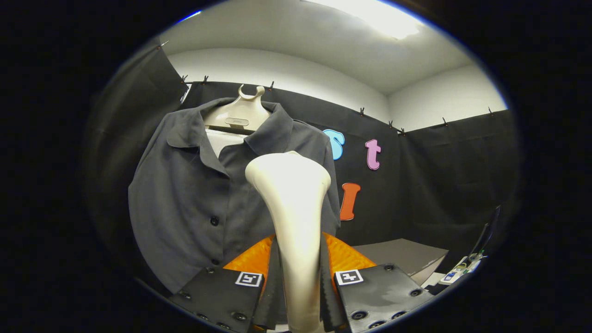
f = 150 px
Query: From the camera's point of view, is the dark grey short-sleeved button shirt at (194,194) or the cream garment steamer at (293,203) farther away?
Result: the dark grey short-sleeved button shirt
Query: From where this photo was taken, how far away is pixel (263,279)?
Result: 0.2 ft
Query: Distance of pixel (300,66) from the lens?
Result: 6.0 ft
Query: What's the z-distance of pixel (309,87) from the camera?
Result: 5.9 ft
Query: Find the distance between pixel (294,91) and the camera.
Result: 5.7 ft
